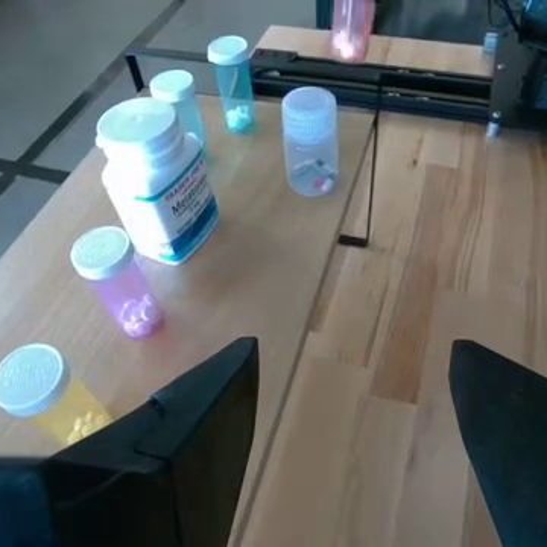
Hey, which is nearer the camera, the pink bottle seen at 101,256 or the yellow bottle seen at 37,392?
The yellow bottle.
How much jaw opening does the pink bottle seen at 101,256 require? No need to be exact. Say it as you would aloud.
Two centimetres.
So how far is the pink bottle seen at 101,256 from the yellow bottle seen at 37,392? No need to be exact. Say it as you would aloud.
Six centimetres.
